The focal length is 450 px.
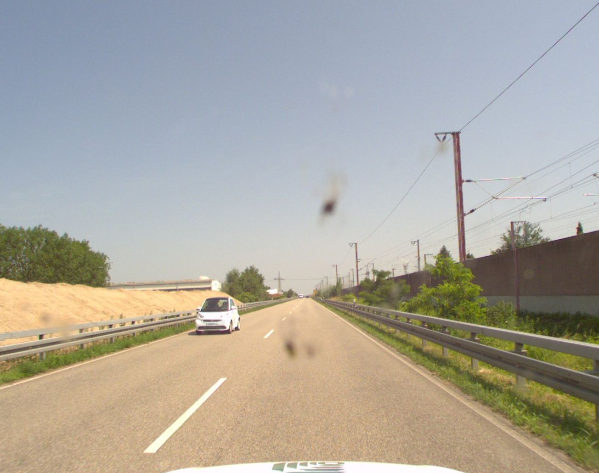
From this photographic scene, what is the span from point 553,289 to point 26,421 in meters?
18.9

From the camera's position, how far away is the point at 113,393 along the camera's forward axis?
7008 millimetres

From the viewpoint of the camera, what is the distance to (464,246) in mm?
28768

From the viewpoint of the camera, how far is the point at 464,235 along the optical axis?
2885cm

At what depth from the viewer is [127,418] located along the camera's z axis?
17.8 ft

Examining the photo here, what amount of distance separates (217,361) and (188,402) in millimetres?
3980

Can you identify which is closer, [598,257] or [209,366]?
[209,366]

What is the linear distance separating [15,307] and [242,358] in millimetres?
10625

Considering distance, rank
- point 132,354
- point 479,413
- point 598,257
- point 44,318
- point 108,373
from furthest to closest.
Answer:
point 44,318 > point 598,257 > point 132,354 > point 108,373 > point 479,413

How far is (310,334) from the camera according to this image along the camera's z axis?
1735cm

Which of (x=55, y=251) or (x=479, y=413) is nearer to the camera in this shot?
(x=479, y=413)

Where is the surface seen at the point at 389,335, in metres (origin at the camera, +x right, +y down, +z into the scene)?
(3.11, 3.41, 15.16)

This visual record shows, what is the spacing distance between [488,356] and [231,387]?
172 inches

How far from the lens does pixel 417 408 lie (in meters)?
5.69

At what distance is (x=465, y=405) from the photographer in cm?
579

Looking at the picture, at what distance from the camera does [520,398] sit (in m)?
5.82

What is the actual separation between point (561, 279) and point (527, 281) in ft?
9.06

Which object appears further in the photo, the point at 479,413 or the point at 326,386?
the point at 326,386

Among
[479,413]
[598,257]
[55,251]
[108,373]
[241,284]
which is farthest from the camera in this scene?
[241,284]

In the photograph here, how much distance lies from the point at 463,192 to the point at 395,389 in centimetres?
2446

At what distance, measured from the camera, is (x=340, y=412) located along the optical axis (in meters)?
5.60

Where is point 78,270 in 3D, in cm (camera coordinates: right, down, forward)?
(-2114, 329, 4258)

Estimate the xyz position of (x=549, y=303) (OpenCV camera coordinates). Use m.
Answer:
(10.45, 2.81, 18.36)
